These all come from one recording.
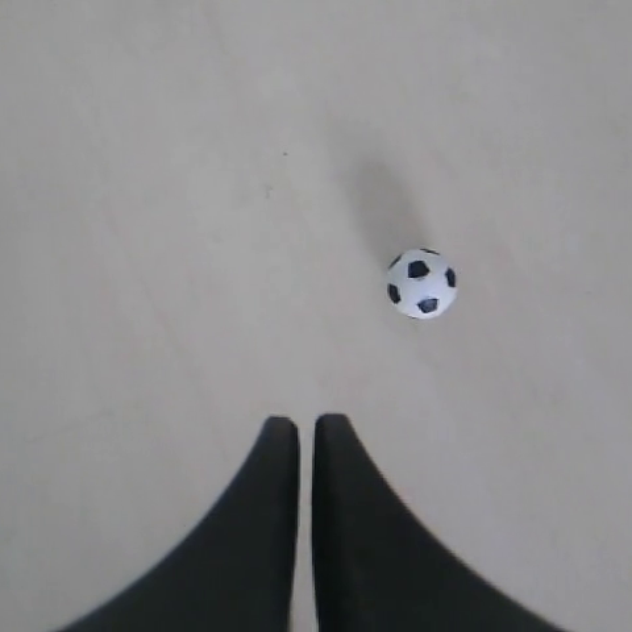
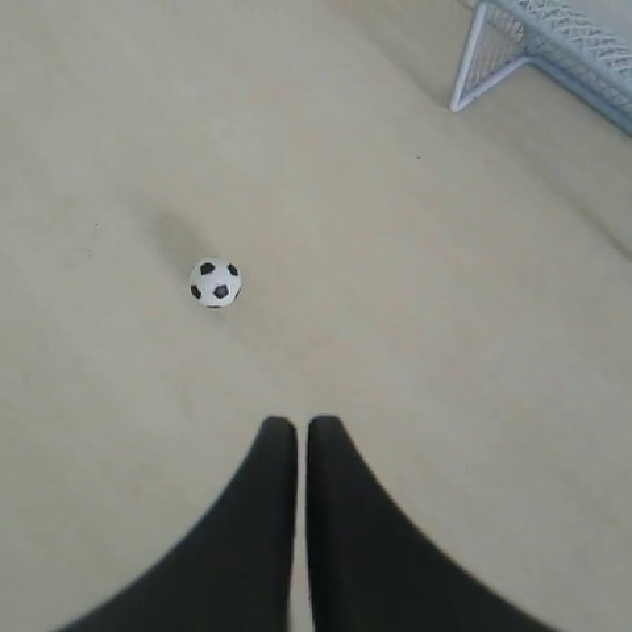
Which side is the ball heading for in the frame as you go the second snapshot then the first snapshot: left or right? Right.
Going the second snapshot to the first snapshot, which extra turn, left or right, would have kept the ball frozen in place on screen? Right.
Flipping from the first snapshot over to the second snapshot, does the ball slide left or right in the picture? Left.
